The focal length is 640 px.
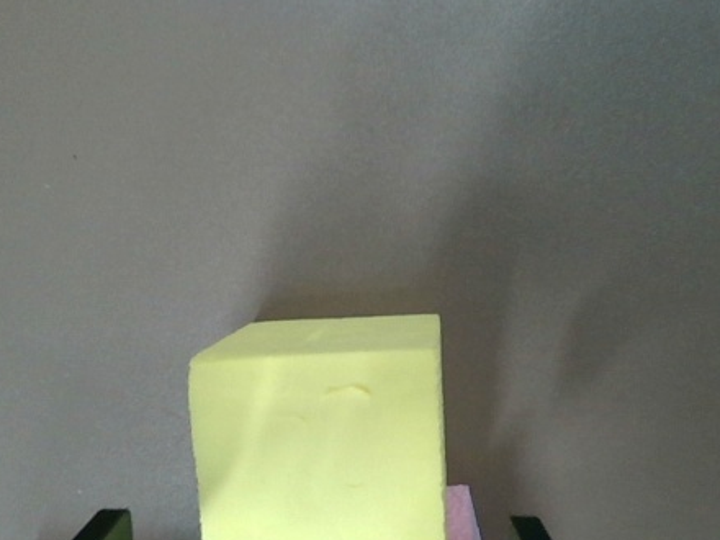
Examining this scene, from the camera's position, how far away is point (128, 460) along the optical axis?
0.223m

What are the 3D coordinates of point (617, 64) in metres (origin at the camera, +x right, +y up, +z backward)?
(0.078, 0.062, -0.194)

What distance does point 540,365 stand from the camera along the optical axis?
8.03 inches

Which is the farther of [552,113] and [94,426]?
[94,426]

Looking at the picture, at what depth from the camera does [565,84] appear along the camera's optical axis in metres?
0.196

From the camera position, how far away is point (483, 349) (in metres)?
0.206

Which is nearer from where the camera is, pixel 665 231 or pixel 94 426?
pixel 665 231

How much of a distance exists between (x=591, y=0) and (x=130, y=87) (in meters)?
0.147

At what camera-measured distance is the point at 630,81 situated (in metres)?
0.194

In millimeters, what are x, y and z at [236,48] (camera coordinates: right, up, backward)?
(-40, 71, -207)

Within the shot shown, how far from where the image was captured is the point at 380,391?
15.0 cm

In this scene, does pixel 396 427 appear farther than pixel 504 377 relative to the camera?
No

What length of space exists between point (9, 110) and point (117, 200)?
0.157 feet

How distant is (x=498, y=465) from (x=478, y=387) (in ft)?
0.091

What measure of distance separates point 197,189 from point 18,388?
9.9 centimetres

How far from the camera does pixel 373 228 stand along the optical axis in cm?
20.6

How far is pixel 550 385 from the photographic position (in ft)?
0.669
